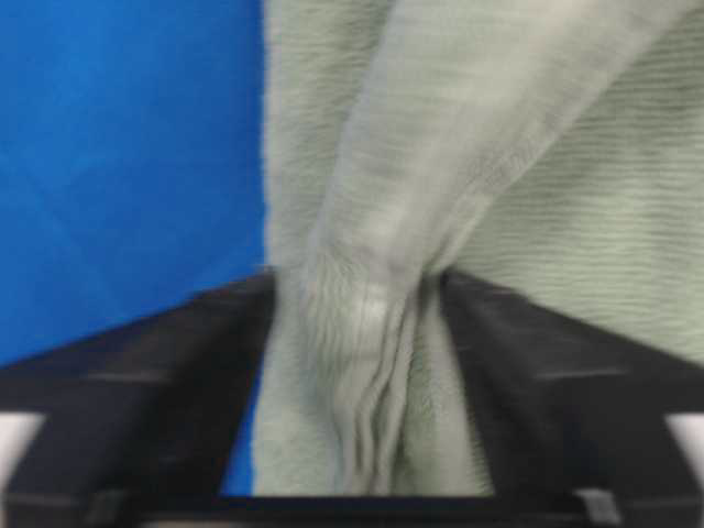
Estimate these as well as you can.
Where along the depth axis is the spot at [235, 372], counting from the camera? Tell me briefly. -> About 135 millimetres from the camera.
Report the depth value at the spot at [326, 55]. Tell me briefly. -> It's about 171 millimetres away.
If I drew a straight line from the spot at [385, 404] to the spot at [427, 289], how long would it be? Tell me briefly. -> ~31 millimetres
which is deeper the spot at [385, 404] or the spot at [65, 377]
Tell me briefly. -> The spot at [385, 404] is deeper.
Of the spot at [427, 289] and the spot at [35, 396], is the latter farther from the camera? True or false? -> false
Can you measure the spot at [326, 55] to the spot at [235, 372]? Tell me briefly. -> Straight line: 82 millimetres.
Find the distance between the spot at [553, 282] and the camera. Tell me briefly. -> About 160 millimetres.
